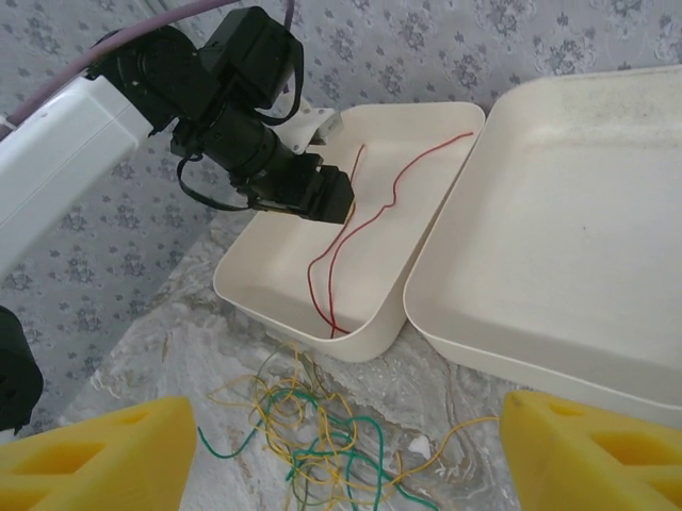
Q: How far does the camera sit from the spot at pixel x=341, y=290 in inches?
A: 20.8 in
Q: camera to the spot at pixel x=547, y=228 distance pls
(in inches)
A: 18.0 in
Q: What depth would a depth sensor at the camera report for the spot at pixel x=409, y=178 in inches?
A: 23.7 in
